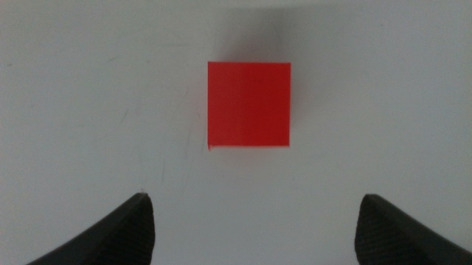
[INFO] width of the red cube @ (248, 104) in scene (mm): 47
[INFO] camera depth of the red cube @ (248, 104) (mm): 192
